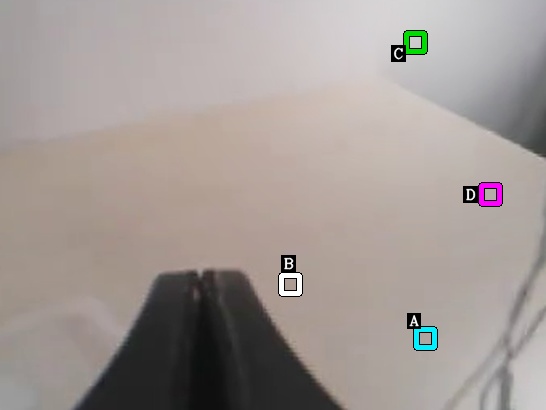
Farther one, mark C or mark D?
I think mark C.
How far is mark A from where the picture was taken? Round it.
0.63 m, roughly.
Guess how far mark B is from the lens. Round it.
I'd say 0.65 m.
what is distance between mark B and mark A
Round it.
That's roughly 0.11 m.
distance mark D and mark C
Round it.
Around 0.36 m.
